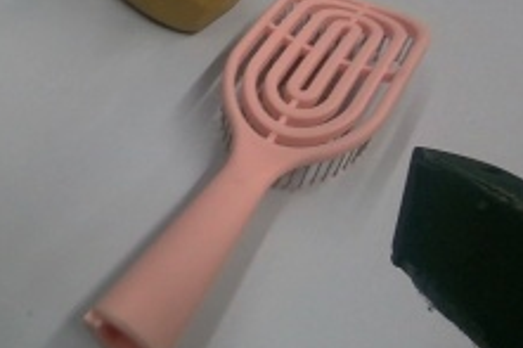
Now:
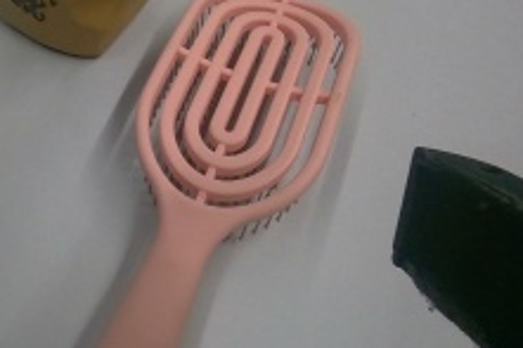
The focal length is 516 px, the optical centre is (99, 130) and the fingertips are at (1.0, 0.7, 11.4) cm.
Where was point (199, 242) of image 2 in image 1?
[265, 170]
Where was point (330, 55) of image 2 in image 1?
[399, 47]
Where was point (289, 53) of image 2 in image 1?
[364, 42]
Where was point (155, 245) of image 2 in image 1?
[224, 168]
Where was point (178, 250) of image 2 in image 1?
[244, 172]
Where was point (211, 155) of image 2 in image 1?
[285, 106]
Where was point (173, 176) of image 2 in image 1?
[250, 118]
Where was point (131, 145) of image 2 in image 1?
[214, 98]
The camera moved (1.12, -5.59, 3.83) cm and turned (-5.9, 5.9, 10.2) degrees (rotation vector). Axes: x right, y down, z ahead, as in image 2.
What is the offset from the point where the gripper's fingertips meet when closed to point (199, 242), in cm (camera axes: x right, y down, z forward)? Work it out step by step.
Same point in image 1: (265, 170)
Lens distortion: small
Corrected for the turn = (265, 170) rotated by (5.9, -5.9, -10.2) degrees = (208, 92)
Disparity in y = 92 - 242 = -150 px
Pixels from centre = 92 - 130 = -38 px
Depth = (focal length × move down - pixels from centre × move ahead) / disparity = (516 × (-5.59) - (-38) × 3.83) / (-150) = (-2884.44 - (-145.54)) / (-150) = -2738.9 / (-150) = 18.3 cm
Right of the camera = (x - centre x) × depth / focal length = (199 - 99) × 18.3 / 516 = 3.5 cm
Down from the camera = (y - centre y) × depth / focal length = (242 - 130) × 18.3 / 516 = 4.0 cm
Offset = (right, down, depth) - fingertips = (3.5, 4.0, 18.3) - (1.0, 0.7, 11.4) = (2.5, 3.3, 6.9) cm
Would closing now pinch that exact spot? no
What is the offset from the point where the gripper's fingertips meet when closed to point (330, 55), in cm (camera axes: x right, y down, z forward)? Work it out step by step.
Same point in image 1: (399, 47)
Lens distortion: small
Corrected for the turn = (399, 47) rotated by (5.9, -5.9, -10.2) degrees = (316, -49)
Disparity in y = -49 - 55 = -104 px
Pixels from centre = -49 - 130 = -179 px
Depth = (focal length × move down - pixels from centre × move ahead) / disparity = (516 × (-5.59) - (-179) × 3.83) / (-104) = (-2884.44 - (-685.57)) / (-104) = -2198.87 / (-104) = 21.1 cm
Right of the camera = (x - centre x) × depth / focal length = (330 - 99) × 21.1 / 516 = 9.4 cm
Down from the camera = (y - centre y) × depth / focal length = (55 - 130) × 21.1 / 516 = -3.1 cm
Offset = (right, down, depth) - fingertips = (9.4, -3.1, 21.1) - (1.0, 0.7, 11.4) = (8.4, -3.8, 9.7) cm
Would closing now pinch that exact spot? no
